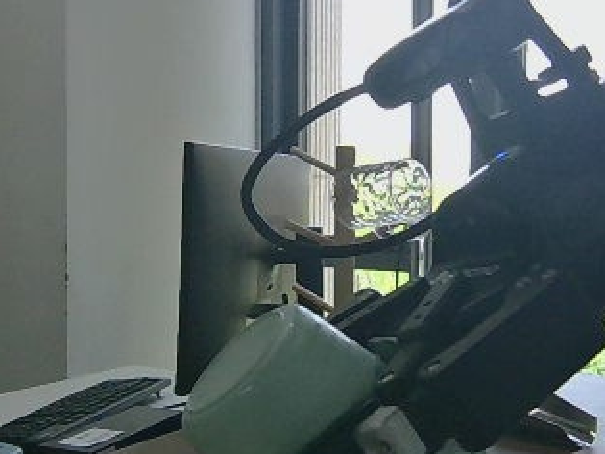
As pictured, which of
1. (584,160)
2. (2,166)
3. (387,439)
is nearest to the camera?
(387,439)

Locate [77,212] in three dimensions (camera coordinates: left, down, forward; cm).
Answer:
(62.7, -4.0, 249.5)

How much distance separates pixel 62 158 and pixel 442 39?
7.324 ft

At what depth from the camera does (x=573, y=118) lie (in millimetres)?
331

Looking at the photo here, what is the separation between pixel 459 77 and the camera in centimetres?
34.4

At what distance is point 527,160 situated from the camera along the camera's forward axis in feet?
1.11

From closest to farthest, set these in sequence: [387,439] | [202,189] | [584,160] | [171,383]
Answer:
[387,439]
[584,160]
[202,189]
[171,383]

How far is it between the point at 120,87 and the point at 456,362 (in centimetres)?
247.1

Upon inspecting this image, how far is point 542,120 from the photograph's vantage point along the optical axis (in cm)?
33.6

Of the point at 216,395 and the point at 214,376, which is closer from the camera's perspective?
the point at 216,395

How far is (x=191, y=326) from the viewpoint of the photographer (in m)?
1.11

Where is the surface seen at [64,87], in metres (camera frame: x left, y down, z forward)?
(0.650, -0.380, 2.442)

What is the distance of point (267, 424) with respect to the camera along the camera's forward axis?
27.6 cm

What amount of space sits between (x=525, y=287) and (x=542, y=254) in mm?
32

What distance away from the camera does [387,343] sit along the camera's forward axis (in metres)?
0.30

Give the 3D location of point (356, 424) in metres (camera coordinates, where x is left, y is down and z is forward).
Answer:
(-0.017, 0.061, 0.275)

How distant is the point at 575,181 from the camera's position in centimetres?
32.8

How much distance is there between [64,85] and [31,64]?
13.6 centimetres

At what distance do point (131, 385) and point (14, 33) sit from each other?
1.32 meters

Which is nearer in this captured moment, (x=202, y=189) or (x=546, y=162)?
(x=546, y=162)

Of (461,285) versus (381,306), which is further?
(381,306)

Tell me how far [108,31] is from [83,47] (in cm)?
11.3

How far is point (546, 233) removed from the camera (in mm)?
325
